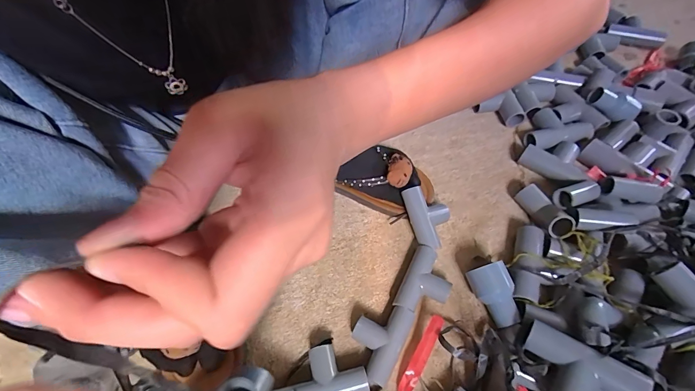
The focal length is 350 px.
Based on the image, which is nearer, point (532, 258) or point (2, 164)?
point (2, 164)

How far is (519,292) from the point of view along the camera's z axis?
415 mm

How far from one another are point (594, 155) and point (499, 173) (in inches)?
5.60

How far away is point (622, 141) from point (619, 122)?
0.102 feet

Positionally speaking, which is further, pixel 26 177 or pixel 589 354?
pixel 589 354

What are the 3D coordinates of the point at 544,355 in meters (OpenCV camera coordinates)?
(0.206, 0.168, 0.363)

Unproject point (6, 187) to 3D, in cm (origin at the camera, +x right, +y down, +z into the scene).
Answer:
(-18.7, -0.5, 19.0)

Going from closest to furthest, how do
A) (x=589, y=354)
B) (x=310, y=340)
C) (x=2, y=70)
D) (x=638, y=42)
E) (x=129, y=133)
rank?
1. (x=2, y=70)
2. (x=129, y=133)
3. (x=589, y=354)
4. (x=310, y=340)
5. (x=638, y=42)

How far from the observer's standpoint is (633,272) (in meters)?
0.416

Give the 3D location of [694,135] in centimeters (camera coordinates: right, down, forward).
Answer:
(55.7, -9.6, 55.6)

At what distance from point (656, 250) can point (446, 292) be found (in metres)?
0.269

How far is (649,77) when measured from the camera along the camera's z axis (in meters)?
0.624

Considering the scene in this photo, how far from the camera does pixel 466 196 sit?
53.0 centimetres

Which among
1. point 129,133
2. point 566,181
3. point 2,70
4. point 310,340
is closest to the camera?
point 2,70

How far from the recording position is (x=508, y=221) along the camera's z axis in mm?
500

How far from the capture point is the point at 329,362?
38.8cm

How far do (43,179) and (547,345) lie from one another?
1.488 feet

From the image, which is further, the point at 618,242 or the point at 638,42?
the point at 638,42

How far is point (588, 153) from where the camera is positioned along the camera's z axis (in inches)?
21.23

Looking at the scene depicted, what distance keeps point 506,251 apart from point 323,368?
0.930 ft

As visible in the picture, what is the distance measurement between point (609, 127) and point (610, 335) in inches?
15.18

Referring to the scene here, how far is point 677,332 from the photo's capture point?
14.01 inches

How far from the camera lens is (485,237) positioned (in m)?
0.486
